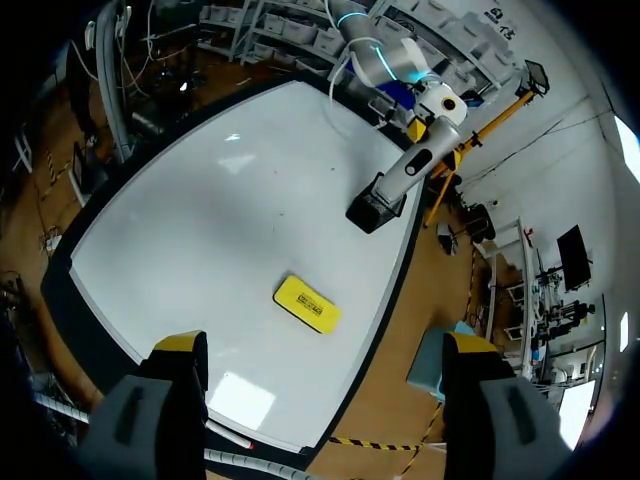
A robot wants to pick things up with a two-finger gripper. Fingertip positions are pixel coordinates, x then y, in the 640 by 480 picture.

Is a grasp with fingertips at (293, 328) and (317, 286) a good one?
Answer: Yes

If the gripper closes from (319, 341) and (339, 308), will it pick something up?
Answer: No

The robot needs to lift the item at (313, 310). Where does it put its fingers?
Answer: [[293, 324], [317, 289]]

